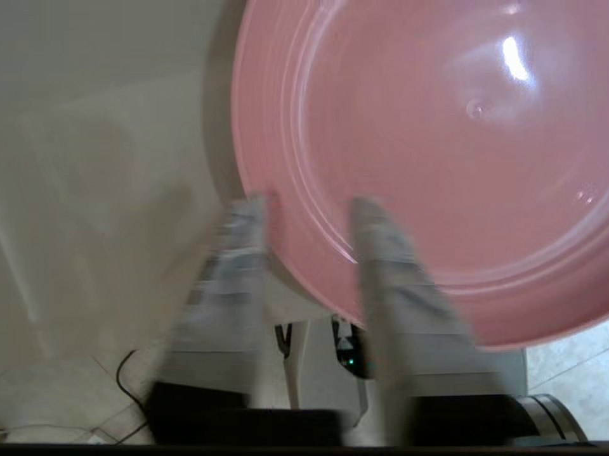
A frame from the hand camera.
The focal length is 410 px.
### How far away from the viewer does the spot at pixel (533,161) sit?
Maybe 19.2 cm.

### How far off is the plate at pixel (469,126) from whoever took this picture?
Estimated at 18.6 cm.

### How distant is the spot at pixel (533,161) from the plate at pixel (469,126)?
My estimate is 3.4 cm.

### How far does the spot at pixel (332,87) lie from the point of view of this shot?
The camera is 17.7 cm from the spot at pixel (332,87).

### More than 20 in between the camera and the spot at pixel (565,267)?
no

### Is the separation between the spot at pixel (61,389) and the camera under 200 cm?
yes

